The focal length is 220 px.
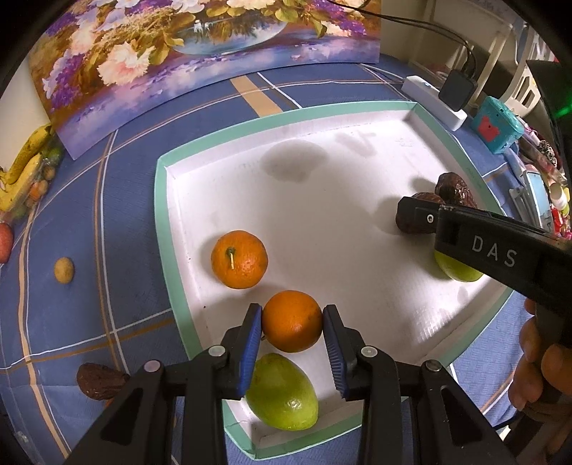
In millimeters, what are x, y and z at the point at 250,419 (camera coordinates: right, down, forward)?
(-26, 112, 114)

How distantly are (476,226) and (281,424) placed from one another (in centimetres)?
12.8

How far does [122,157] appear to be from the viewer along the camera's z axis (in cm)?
18.9

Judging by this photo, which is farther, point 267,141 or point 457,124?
point 457,124

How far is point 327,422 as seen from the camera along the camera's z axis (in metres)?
0.11

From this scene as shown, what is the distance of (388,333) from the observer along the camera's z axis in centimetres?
13.5

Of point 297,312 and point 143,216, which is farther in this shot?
point 143,216

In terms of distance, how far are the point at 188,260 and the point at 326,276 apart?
0.327 feet

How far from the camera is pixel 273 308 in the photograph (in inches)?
4.28

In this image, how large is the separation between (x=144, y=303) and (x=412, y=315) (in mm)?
204

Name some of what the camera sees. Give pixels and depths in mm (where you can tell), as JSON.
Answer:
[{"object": "green mango", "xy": [282, 392], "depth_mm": 94}, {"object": "small yellow fruit", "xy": [64, 270]}, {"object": "cloth", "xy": [118, 200], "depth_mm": 168}, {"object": "orange", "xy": [292, 321], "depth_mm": 105}, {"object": "brown fruit", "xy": [100, 381]}]

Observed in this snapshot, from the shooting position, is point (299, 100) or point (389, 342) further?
point (299, 100)

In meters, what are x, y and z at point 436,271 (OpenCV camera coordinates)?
(0.121, 0.017, 0.150)

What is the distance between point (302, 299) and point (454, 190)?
0.16 metres

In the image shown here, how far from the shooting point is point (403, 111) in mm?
198

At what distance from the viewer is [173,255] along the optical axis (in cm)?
13.3

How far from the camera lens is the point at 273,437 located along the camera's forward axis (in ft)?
0.35

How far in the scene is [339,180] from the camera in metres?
0.17
